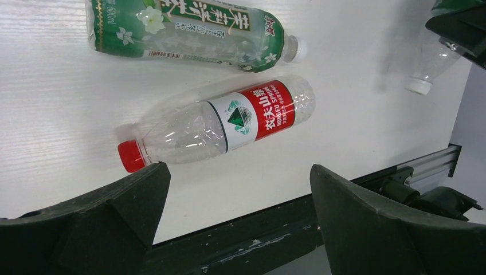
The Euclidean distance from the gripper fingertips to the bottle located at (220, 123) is 113 mm.
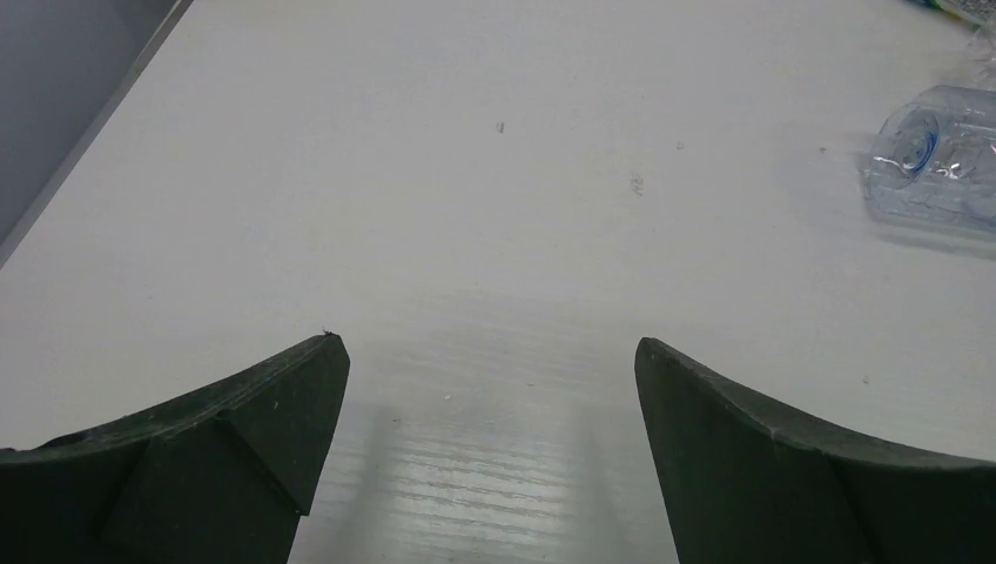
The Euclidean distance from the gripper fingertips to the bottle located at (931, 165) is 202 mm.
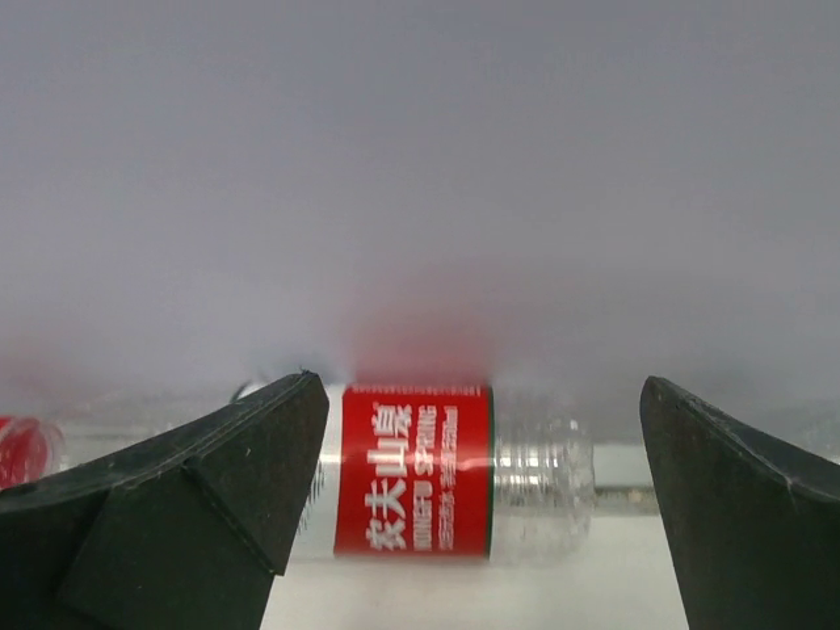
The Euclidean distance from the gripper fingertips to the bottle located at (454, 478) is 58 mm.
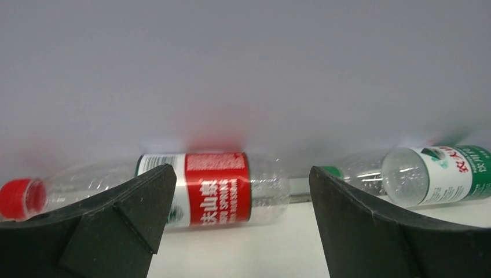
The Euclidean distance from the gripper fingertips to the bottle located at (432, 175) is 212 mm.
